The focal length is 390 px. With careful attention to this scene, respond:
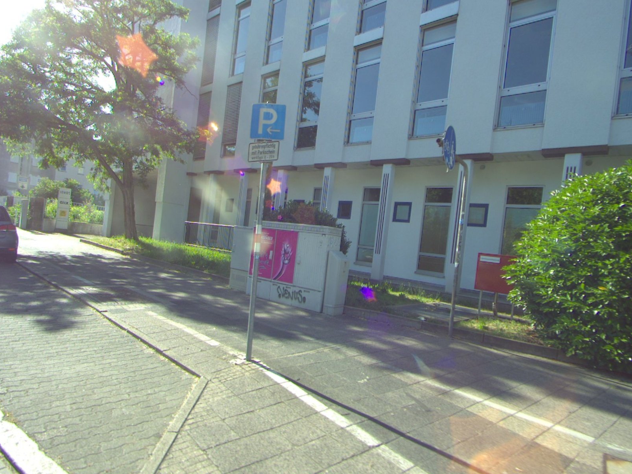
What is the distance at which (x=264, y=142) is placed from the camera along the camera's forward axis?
14.7 feet

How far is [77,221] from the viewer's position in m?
24.3

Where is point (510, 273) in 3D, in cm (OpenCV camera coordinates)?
(366, 67, 744)

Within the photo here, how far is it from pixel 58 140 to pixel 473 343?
16912mm

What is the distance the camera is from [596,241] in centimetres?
574

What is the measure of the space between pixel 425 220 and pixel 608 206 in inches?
269

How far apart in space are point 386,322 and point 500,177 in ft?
20.8

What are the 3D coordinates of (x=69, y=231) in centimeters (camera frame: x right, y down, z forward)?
(-1532, -32, 2377)

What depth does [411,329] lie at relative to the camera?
684 cm

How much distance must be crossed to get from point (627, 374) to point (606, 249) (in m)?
1.69

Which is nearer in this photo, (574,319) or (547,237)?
(574,319)

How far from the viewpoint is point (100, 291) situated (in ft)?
23.6

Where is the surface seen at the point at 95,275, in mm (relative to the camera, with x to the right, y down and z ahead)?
(-5193, 880, 8993)

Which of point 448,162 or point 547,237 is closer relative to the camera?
point 448,162

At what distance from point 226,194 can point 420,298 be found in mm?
12653

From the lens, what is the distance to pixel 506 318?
8092 millimetres

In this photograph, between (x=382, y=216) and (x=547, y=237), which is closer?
(x=547, y=237)

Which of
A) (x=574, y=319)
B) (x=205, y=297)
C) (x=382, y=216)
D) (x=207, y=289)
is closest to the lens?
(x=574, y=319)

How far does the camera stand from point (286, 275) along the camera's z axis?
7979 millimetres

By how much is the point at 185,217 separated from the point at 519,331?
1686 centimetres

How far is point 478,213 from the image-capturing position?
1152 centimetres

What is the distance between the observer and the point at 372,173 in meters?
14.0

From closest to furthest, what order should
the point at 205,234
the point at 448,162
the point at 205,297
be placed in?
the point at 448,162
the point at 205,297
the point at 205,234
